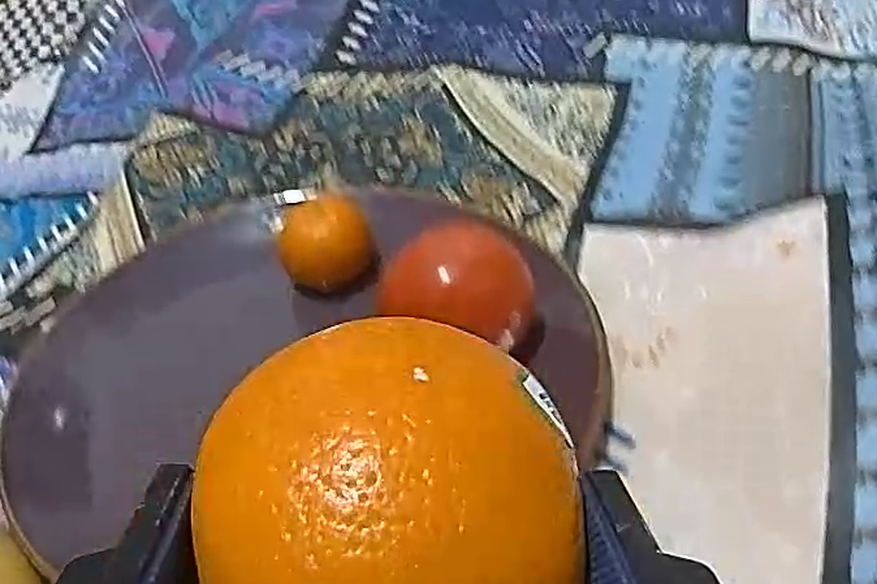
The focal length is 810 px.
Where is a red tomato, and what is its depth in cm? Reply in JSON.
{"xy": [458, 272], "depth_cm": 23.4}
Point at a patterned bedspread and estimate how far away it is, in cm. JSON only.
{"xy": [698, 31], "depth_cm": 35.4}
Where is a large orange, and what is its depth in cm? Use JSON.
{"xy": [387, 489], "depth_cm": 8.9}
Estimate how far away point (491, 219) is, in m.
0.292
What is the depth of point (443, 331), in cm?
10.8
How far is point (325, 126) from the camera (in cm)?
38.3
